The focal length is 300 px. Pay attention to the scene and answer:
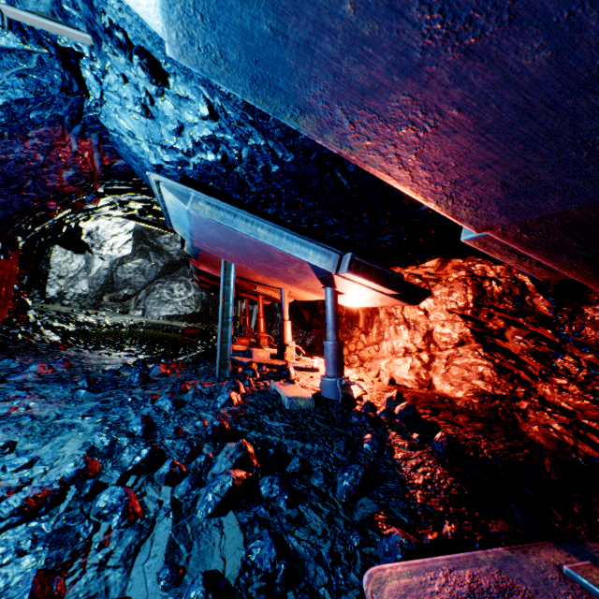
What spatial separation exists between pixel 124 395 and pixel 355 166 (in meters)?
3.27

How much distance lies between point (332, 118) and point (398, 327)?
534cm

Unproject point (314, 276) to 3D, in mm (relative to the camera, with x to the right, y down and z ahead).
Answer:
(180, -268, 3494)

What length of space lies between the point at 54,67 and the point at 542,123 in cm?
449

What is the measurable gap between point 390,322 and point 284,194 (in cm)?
448

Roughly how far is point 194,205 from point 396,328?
4.63 metres

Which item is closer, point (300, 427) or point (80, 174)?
point (300, 427)

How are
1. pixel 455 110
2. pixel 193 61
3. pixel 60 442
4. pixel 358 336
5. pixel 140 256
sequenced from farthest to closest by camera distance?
pixel 140 256 → pixel 358 336 → pixel 60 442 → pixel 193 61 → pixel 455 110

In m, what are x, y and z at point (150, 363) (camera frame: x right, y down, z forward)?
(-2.70, 1.16, 5.41)

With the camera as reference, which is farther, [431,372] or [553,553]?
[431,372]

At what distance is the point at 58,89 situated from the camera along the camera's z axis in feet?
10.7

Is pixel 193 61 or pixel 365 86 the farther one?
pixel 193 61

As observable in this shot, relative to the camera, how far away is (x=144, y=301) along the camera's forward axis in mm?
18078

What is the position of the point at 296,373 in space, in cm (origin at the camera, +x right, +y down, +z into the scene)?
(-6, 127, 511)

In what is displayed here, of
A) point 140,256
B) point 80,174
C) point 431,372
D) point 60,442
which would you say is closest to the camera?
point 60,442

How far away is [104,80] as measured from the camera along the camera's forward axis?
229 centimetres

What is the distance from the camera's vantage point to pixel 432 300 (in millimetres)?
5082

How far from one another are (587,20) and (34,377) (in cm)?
510

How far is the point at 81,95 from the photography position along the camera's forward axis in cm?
344

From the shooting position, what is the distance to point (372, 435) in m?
2.59

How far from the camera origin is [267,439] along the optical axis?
262cm

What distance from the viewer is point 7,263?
22.1 ft

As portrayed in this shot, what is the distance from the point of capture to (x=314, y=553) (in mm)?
1450
